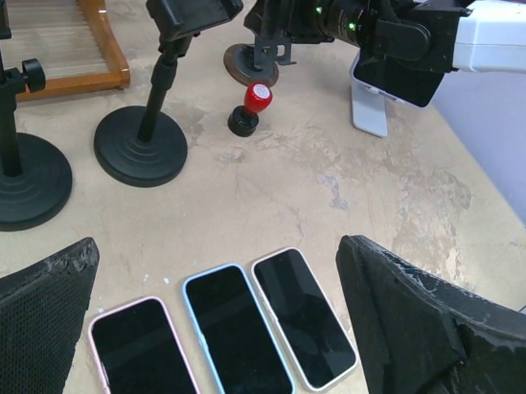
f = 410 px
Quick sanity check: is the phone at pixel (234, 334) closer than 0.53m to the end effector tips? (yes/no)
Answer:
yes
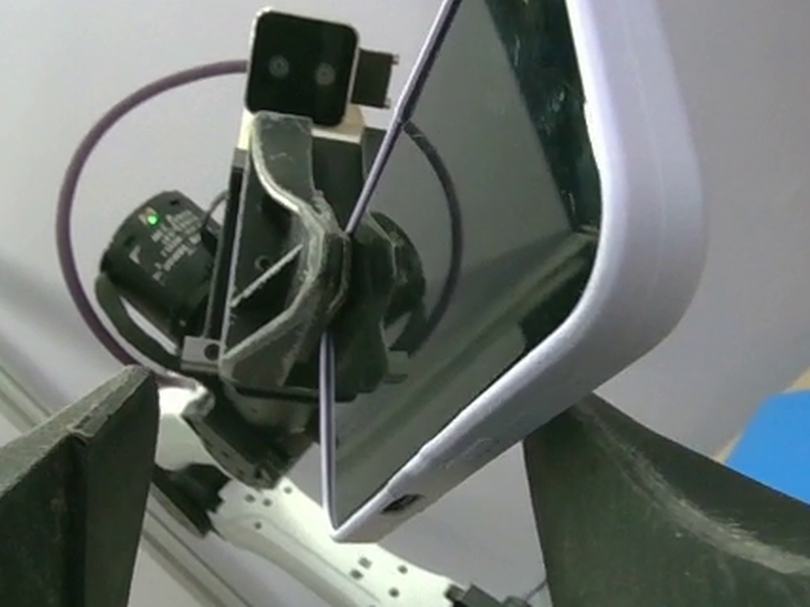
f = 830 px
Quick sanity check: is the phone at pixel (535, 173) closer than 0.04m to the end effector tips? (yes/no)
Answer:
no
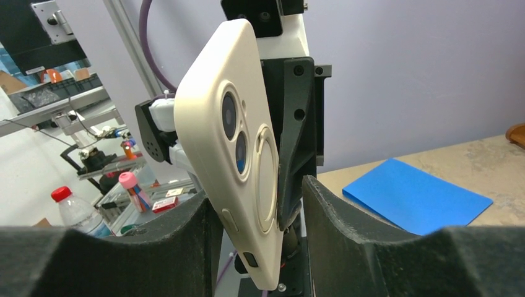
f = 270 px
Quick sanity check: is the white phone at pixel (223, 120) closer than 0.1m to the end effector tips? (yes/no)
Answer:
yes
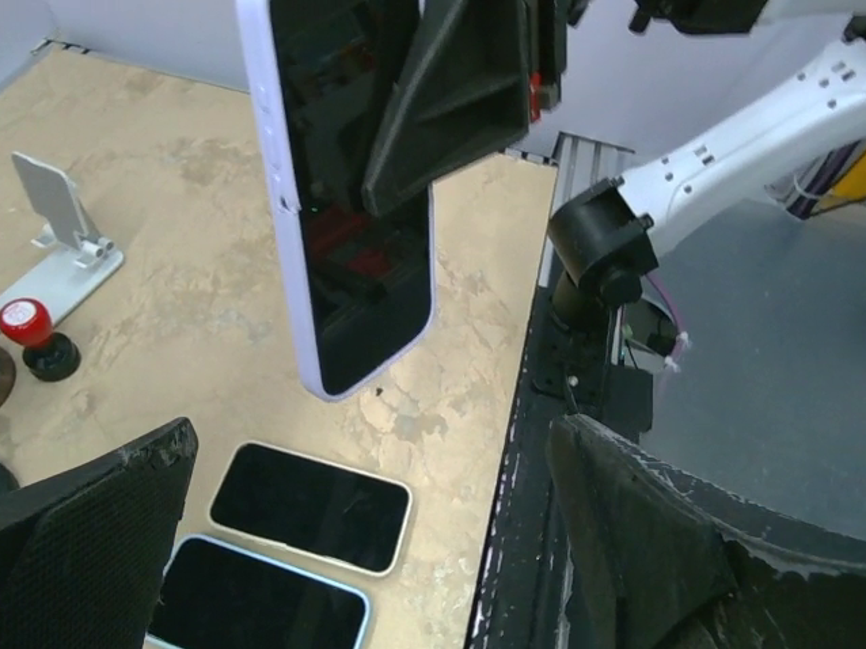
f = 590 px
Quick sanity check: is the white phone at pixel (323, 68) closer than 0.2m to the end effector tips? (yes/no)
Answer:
yes
